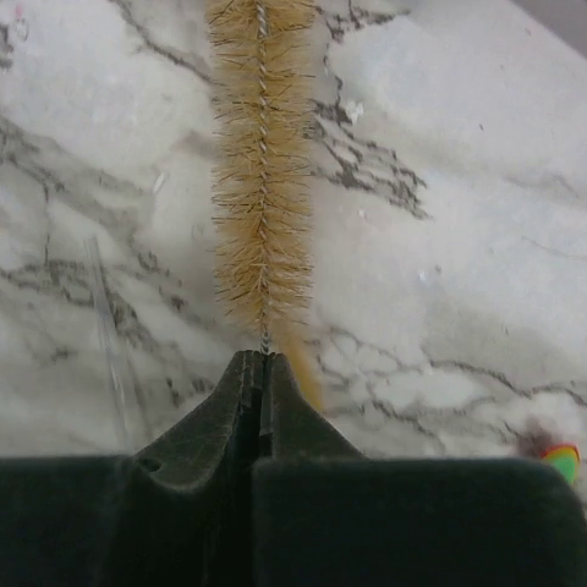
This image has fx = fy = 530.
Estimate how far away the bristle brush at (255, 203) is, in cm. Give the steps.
Physical size ~ 2.6 cm
Endpoints: (217, 204), (309, 203)
Size in the image = sqrt((309 - 217)**2 + (204 - 203)**2) = 92 px
Depth = focal length * physical size / size in the image = 530 * 2.6 / 92 = 15.0 cm
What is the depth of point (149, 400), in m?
0.157
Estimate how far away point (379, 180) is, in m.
0.156
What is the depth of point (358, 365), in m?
0.164
